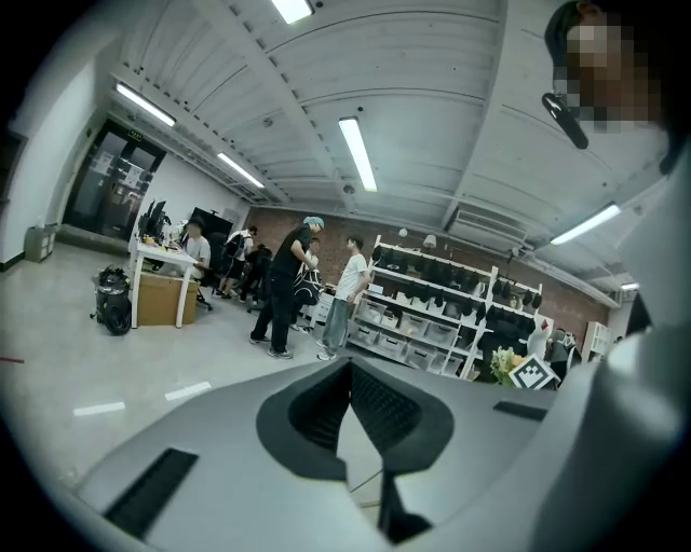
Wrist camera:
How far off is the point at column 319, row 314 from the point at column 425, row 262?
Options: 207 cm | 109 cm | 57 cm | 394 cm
207 cm
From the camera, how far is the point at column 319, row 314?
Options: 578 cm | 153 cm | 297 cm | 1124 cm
297 cm
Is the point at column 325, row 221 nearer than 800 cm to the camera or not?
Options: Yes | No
Yes
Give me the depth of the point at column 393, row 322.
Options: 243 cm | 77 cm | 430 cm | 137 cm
243 cm
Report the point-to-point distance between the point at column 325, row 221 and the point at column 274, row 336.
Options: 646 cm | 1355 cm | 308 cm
308 cm
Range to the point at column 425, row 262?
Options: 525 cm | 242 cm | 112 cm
242 cm
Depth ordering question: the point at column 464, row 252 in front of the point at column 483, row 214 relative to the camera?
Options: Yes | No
No
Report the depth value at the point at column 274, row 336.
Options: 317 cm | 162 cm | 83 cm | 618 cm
162 cm
